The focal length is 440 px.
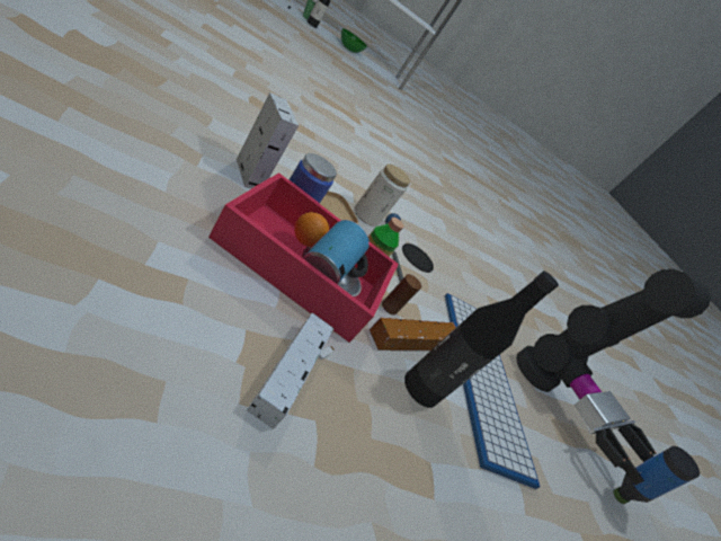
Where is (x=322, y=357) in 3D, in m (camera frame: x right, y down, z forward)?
(-0.059, 0.137, 0.693)

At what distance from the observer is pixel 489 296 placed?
4.002ft

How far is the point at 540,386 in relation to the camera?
100.9 centimetres

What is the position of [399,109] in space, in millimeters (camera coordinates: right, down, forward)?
(186, -767, 2109)

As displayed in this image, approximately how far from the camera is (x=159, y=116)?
0.91m

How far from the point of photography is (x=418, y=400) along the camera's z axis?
752mm

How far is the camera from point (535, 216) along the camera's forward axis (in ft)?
7.14

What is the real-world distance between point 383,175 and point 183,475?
2.504 feet

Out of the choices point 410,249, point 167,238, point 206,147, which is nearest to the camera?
point 167,238

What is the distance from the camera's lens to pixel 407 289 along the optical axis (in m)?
0.85

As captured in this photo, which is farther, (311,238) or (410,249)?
(410,249)

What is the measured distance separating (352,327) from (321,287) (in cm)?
8.6

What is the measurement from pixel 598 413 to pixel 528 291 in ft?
1.43

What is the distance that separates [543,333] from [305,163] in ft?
2.75

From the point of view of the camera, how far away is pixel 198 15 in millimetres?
1454

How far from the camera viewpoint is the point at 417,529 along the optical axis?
585 millimetres

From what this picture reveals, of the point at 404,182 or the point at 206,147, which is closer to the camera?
the point at 206,147

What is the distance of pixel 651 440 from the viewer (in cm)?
117.6

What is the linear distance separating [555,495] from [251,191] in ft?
2.52

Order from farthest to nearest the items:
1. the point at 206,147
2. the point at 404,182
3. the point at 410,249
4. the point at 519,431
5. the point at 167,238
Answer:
the point at 410,249
the point at 404,182
the point at 206,147
the point at 519,431
the point at 167,238

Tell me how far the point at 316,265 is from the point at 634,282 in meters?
2.33

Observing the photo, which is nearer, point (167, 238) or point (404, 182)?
point (167, 238)

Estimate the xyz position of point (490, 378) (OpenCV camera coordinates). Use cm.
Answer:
(26.7, 22.1, 90.6)
